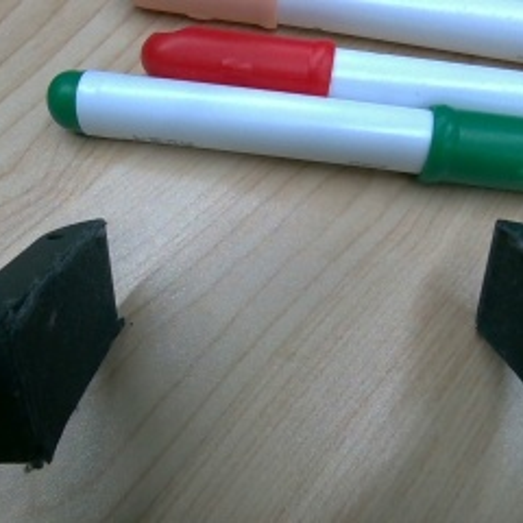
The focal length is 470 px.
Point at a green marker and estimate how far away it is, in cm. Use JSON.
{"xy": [480, 149], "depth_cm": 10.2}
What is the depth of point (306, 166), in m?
0.12
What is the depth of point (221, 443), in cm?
9.0
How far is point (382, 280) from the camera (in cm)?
10.5
